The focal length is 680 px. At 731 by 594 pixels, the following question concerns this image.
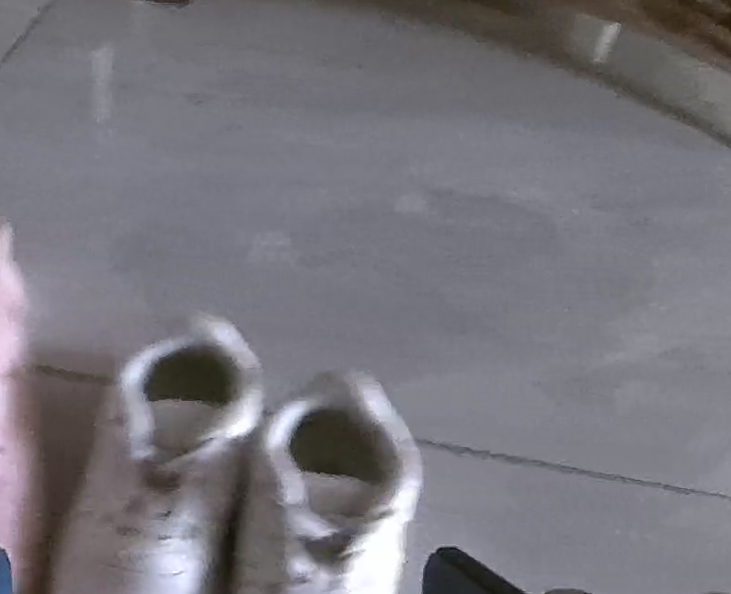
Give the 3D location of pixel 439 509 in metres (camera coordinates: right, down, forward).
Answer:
(0.038, 0.100, 0.319)

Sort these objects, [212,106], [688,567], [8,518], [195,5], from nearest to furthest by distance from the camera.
[8,518] < [688,567] < [212,106] < [195,5]

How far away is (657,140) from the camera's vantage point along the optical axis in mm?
645

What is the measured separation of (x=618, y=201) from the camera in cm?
54.0

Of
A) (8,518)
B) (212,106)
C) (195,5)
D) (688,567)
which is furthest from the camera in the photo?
(195,5)

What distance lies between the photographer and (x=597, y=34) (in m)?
0.793

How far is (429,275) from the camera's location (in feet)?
1.374

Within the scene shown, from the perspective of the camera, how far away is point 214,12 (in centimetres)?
57.8

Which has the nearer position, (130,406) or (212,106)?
(130,406)

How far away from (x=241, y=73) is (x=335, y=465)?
1.171 feet

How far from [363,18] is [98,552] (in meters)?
0.553

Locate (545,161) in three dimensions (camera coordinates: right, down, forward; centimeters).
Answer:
(15.0, -11.2, 54.6)

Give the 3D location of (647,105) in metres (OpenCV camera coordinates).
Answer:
(0.317, -0.214, 0.695)

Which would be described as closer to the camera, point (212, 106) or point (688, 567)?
point (688, 567)

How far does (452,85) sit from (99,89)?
0.974ft

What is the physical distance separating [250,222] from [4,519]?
0.236 m

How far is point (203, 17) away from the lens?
1.865 feet

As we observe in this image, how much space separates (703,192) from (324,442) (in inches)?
20.10

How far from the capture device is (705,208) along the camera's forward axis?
23.13 inches

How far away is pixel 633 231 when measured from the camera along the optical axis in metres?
0.520

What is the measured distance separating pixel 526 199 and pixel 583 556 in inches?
10.52

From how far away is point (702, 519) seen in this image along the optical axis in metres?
0.360

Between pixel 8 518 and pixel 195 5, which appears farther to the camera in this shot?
pixel 195 5
